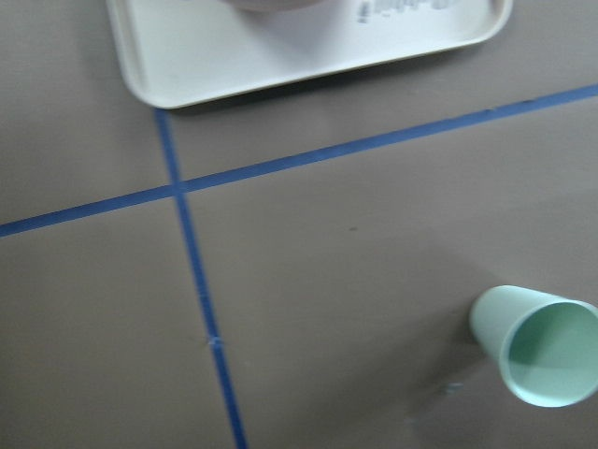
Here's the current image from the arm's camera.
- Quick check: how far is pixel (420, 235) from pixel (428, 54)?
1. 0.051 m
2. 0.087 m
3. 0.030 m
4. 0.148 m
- 4
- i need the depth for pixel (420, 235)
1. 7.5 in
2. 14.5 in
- 2
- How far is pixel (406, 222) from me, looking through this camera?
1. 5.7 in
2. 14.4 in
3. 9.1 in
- 2
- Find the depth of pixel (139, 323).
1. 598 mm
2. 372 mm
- 2
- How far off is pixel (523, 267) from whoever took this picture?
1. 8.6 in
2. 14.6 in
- 2
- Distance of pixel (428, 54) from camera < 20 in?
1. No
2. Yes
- 2
